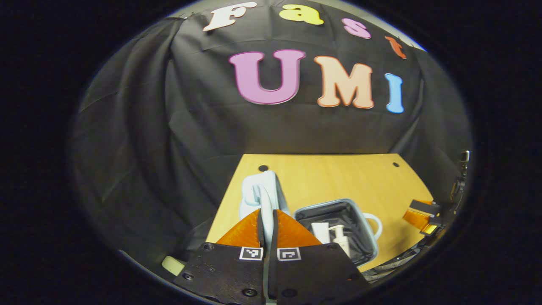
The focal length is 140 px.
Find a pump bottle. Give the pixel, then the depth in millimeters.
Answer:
(338, 237), 303 millimeters

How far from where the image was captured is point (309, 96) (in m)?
0.545

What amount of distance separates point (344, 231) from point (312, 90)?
651 millimetres

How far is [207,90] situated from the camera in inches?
21.10

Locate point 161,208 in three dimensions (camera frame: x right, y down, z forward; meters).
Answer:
(-0.621, 0.343, 0.532)

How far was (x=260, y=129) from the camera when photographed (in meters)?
0.675

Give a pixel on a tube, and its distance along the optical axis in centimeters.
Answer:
[321, 231], 33.6 centimeters

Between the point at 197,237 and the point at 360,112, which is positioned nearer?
the point at 360,112

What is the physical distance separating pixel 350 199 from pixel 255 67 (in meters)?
0.692

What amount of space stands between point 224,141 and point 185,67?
1.740ft

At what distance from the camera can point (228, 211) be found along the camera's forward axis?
17.94 inches

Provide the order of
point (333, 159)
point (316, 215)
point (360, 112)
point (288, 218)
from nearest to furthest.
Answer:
point (288, 218) → point (316, 215) → point (360, 112) → point (333, 159)

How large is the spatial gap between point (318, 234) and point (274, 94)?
630 mm

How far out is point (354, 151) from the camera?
2.385 ft

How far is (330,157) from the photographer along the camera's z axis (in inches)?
28.70

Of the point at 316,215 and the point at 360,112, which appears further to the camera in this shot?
the point at 360,112

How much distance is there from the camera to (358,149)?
71.9cm

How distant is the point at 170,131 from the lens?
0.614 metres

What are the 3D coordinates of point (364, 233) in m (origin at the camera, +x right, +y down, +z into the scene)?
(0.286, 0.270, 0.269)

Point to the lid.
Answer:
(260, 190)
